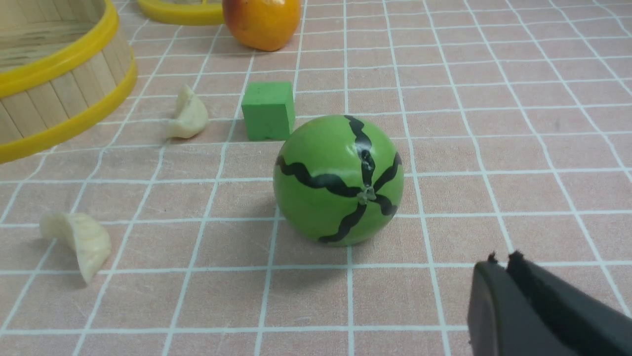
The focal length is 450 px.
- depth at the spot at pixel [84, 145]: 37.0 centimeters.
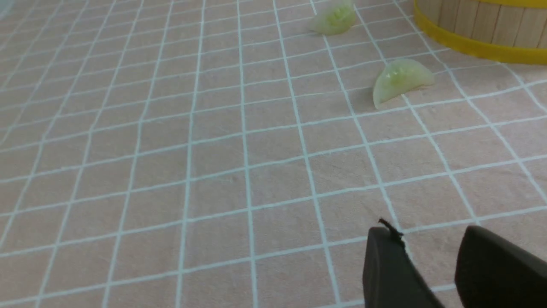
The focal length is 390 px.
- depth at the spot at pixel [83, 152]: 34.9 centimeters.
